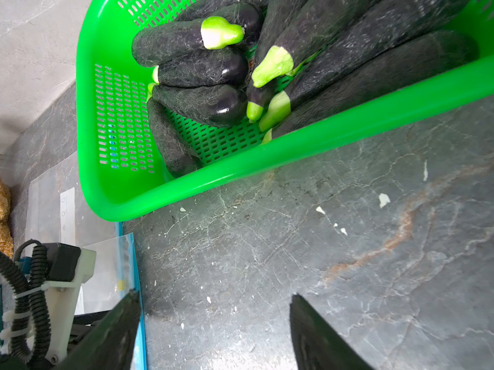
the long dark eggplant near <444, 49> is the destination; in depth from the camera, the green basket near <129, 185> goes closer
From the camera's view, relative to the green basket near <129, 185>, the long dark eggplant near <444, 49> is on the right.
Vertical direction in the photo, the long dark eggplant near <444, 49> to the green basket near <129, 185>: down.
